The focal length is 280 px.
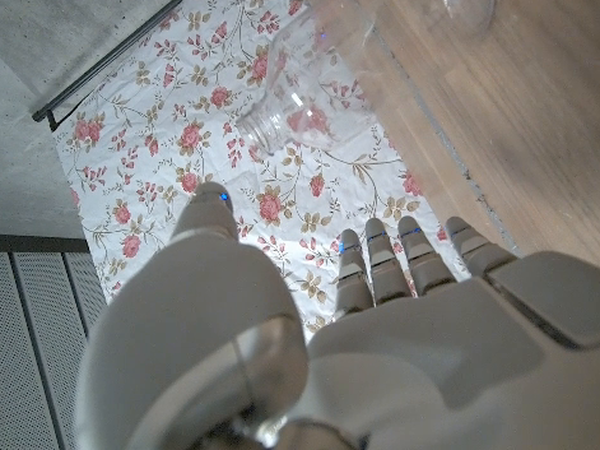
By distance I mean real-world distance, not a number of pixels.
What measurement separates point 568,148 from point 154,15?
1.026 metres

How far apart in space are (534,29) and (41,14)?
109.9 cm

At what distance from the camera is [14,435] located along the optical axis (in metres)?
1.112

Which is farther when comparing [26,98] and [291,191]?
[26,98]

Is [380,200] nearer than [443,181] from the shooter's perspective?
No

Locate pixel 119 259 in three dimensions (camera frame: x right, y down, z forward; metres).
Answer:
(-0.472, 0.085, 0.812)

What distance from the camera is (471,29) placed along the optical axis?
15.2 centimetres

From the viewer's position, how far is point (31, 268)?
4.676ft

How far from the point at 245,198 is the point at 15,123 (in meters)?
0.870

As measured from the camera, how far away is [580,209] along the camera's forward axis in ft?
0.444

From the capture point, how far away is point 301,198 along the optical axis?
635mm

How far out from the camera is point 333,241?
1.947ft

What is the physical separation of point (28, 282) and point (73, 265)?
0.177m

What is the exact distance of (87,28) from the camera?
87.0 centimetres

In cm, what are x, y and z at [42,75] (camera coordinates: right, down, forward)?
(-73.9, -39.7, 93.3)

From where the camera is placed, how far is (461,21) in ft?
0.517

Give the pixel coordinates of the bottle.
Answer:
(294, 105)

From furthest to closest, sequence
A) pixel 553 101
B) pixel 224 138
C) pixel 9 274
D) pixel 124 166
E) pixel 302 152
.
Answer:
1. pixel 9 274
2. pixel 124 166
3. pixel 224 138
4. pixel 302 152
5. pixel 553 101
